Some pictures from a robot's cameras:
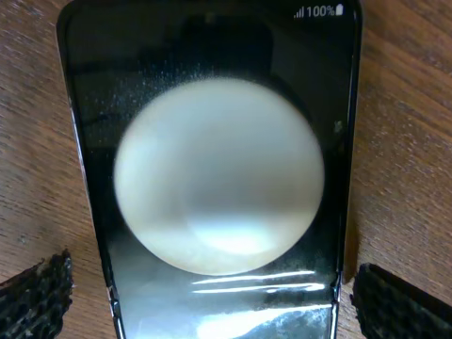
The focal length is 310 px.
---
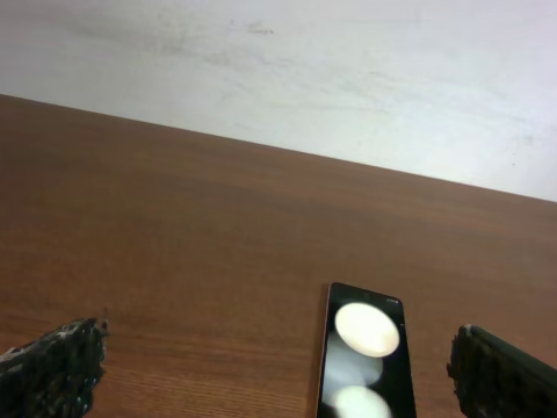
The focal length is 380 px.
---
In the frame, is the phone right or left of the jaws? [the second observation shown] right
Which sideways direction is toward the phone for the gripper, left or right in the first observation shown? left
